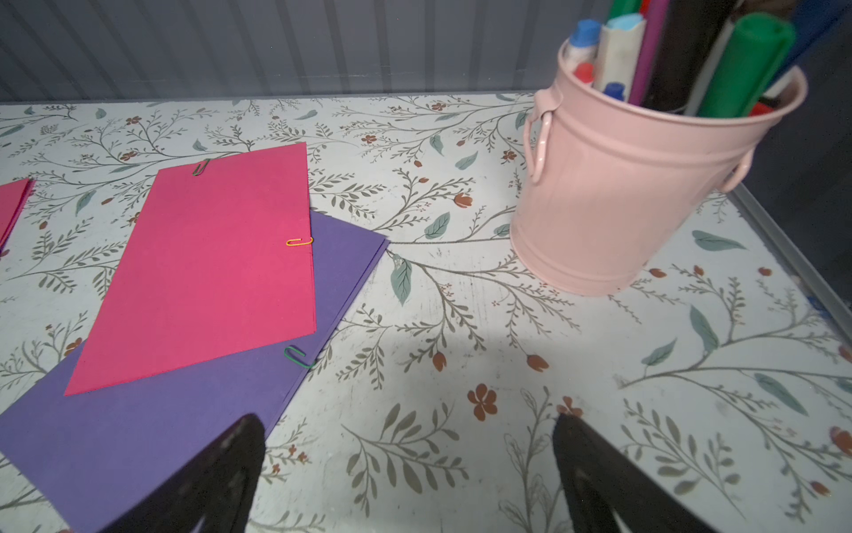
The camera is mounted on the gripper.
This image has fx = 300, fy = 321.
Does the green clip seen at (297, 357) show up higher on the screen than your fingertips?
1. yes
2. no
1
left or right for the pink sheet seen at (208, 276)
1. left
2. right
1
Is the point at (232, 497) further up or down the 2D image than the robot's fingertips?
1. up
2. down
2
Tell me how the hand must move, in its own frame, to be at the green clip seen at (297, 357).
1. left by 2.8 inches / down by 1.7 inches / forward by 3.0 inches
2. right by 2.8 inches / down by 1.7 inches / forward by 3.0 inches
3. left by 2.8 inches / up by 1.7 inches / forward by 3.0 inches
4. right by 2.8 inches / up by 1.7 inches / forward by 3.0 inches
1
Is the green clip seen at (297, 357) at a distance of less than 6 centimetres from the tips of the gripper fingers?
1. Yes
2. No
2
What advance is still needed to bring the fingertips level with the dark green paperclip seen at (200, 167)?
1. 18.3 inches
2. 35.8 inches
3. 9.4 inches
3
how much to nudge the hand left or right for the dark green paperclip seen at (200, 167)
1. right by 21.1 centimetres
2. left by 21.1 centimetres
2
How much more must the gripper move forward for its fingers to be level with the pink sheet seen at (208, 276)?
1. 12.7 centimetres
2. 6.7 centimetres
1
